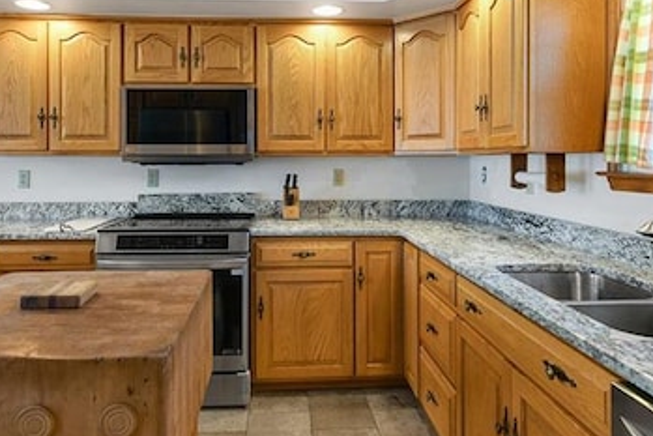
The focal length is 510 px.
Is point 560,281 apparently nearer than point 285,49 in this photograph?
Yes

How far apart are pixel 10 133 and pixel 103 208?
0.73 metres

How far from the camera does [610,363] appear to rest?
3.64 feet

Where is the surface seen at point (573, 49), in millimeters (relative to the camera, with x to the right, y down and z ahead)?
(990, -685, 2015)

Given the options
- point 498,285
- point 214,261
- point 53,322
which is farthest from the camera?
point 214,261

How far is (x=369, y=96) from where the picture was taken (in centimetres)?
314

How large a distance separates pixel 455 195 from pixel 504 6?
154 cm

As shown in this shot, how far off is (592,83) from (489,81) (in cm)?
50

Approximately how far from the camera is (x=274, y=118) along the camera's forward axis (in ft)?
10.1

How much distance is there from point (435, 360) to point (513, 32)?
4.94 feet

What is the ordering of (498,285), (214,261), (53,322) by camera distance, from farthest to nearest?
(214,261), (498,285), (53,322)

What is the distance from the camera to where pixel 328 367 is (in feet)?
9.78

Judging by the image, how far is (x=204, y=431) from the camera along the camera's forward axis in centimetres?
260

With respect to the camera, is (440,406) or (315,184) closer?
(440,406)

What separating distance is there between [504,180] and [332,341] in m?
1.37

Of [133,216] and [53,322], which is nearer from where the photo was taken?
[53,322]

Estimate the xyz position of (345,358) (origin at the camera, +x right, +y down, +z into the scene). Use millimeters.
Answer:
(100, 773, 2984)

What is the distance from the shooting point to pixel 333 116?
3127 millimetres

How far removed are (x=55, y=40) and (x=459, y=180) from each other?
2755mm

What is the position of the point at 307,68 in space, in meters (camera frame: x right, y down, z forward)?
(-0.12, -0.94, 3.07)

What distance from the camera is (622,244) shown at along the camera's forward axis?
2023 millimetres

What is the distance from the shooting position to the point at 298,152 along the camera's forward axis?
3.14 meters

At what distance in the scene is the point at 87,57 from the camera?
2925 mm
